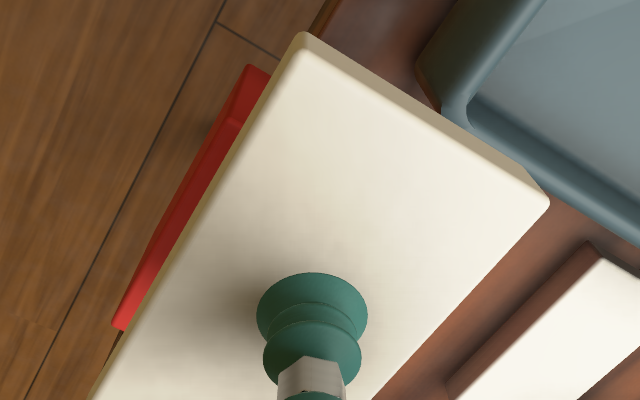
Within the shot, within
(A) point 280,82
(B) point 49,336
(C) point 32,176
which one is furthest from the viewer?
(B) point 49,336

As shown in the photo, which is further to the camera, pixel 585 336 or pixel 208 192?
pixel 585 336

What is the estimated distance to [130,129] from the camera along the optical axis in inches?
42.01

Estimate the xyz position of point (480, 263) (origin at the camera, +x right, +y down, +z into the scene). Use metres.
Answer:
(0.034, 0.013, 0.115)

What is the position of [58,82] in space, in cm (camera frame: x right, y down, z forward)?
(-49.4, -22.2, 102.0)

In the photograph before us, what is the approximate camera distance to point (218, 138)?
17.3 cm

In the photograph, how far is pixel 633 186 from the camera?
256 mm

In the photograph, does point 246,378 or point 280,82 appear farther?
point 246,378

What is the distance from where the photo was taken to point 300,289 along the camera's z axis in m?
0.11

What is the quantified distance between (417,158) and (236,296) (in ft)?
0.16

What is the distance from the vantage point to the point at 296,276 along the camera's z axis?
11.5 cm

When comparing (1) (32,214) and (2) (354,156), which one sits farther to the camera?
(1) (32,214)

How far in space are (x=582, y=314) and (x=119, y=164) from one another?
1.00m

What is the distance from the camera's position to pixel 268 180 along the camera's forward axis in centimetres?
10.4

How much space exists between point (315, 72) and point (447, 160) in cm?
3.0

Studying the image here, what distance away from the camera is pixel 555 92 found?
0.765 feet

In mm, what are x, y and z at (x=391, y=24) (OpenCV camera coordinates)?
(30, -73, 224)

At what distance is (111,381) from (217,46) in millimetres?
934

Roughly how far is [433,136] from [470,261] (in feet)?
0.10

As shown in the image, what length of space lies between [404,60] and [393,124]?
0.465ft

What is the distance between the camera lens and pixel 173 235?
18.9cm

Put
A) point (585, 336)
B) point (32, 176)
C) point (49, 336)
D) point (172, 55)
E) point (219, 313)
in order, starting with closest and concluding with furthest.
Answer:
point (219, 313) → point (585, 336) → point (172, 55) → point (32, 176) → point (49, 336)

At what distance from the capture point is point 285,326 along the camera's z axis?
0.361 ft
